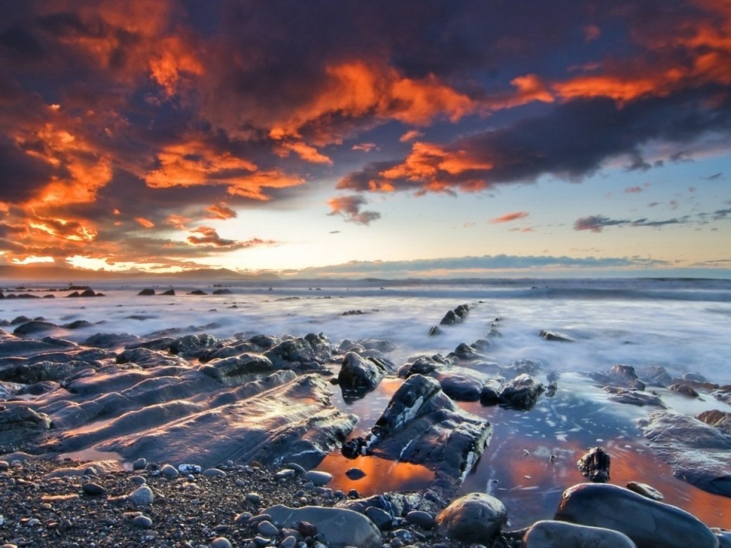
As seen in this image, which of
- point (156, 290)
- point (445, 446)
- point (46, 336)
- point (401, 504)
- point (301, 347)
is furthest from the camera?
point (156, 290)

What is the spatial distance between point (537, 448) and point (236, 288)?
159 ft

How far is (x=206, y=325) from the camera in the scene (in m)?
14.3

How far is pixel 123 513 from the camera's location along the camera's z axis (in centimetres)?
297

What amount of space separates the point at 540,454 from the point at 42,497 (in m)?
4.36

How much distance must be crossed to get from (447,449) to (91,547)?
117 inches

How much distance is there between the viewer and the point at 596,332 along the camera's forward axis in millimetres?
12203

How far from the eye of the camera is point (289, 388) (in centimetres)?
649

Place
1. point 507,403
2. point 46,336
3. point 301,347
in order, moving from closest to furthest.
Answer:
1. point 507,403
2. point 301,347
3. point 46,336

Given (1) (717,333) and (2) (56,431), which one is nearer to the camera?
(2) (56,431)

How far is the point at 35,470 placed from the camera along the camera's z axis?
377 cm

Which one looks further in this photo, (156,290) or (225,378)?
(156,290)

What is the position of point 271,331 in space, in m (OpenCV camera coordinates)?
(-2.96, 1.82, 13.66)

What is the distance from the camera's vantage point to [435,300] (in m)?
27.6

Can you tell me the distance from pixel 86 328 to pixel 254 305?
8.86 m

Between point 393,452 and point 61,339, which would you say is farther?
point 61,339

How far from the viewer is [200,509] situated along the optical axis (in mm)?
3131

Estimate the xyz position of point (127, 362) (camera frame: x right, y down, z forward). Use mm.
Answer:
(-4535, 1689, 8234)

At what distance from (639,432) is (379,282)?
56739 mm

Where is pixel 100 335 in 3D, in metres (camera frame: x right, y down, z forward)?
(-6.90, 1.59, 11.23)

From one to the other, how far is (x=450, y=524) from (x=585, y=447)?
94.3 inches

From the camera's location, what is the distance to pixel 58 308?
2095 centimetres

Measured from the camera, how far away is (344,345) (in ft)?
34.8
